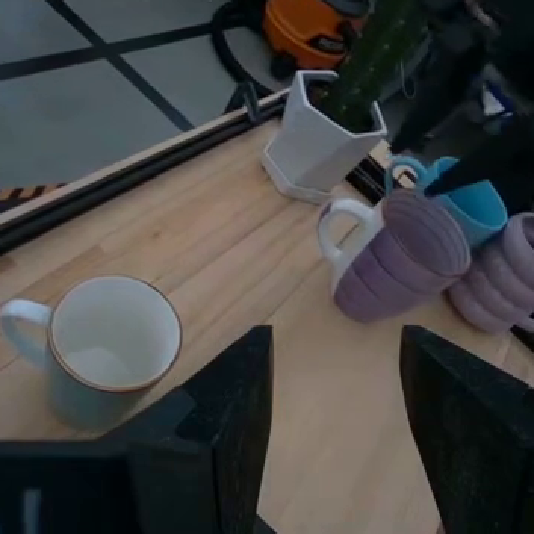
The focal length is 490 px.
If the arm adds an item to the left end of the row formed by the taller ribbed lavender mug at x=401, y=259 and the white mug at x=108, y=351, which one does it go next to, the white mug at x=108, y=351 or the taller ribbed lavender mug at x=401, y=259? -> The white mug
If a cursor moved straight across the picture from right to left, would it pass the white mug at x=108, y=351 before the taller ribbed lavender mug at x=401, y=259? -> No
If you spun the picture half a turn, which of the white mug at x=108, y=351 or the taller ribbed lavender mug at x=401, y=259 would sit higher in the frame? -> The white mug
